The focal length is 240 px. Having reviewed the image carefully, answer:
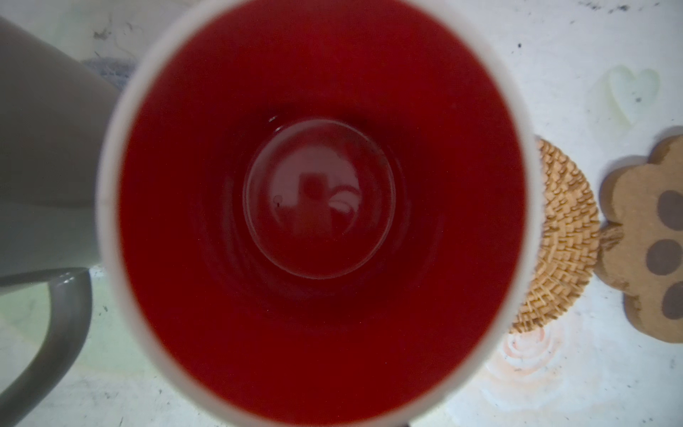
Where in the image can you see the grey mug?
(45, 148)

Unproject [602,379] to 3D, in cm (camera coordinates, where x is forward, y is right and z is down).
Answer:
(14.8, 16.6, 10.0)

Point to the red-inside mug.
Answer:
[321,207]

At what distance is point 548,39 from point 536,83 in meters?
0.03

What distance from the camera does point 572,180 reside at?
0.465 ft

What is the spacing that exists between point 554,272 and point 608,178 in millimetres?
64

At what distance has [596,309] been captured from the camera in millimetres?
147

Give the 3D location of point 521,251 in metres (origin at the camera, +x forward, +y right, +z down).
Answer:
(0.049, 0.038, 0.009)

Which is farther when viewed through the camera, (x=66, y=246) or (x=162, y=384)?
(x=162, y=384)

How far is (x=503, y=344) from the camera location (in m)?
0.14

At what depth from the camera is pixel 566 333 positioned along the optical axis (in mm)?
146

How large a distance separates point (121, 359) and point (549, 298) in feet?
0.81

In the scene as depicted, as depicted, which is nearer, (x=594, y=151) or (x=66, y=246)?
(x=66, y=246)

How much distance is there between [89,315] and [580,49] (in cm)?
28.6

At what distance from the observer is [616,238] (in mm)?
143

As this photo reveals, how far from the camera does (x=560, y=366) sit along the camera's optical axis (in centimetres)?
14.6

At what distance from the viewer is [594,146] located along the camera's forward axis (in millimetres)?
146

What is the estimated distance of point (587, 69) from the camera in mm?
146
